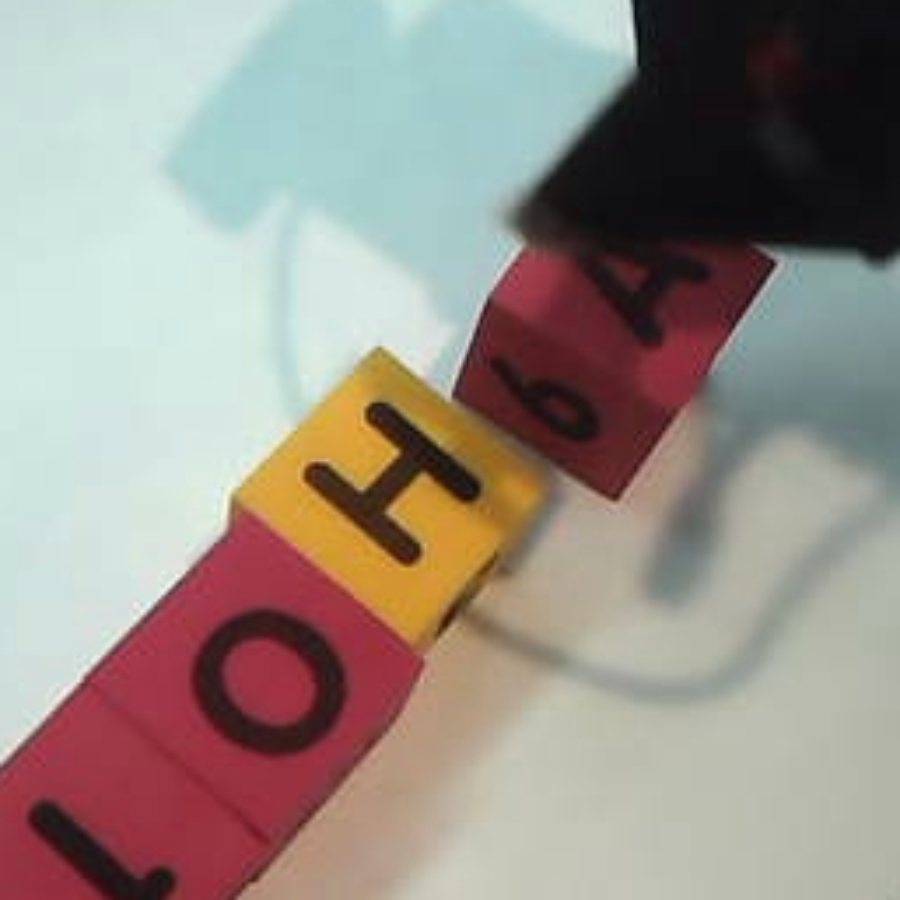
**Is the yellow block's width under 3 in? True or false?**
true

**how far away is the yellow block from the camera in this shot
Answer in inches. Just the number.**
13.5

